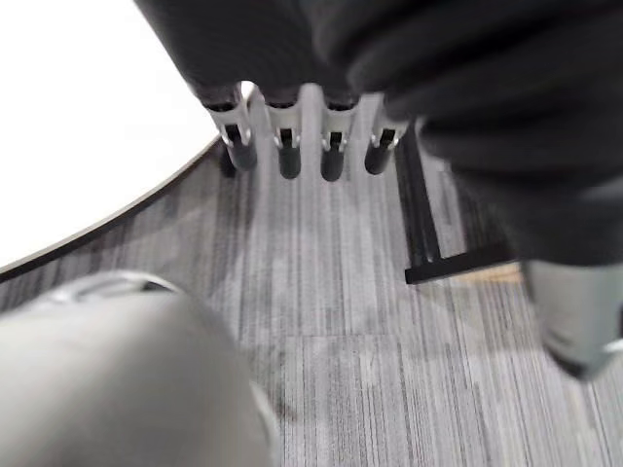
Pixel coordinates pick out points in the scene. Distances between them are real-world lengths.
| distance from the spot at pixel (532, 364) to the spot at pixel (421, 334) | 358 mm |
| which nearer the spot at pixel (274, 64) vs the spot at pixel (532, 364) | The spot at pixel (274, 64) |
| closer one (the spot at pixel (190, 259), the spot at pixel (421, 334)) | The spot at pixel (190, 259) |
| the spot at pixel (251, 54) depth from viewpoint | 73 mm |
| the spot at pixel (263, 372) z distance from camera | 496 mm |
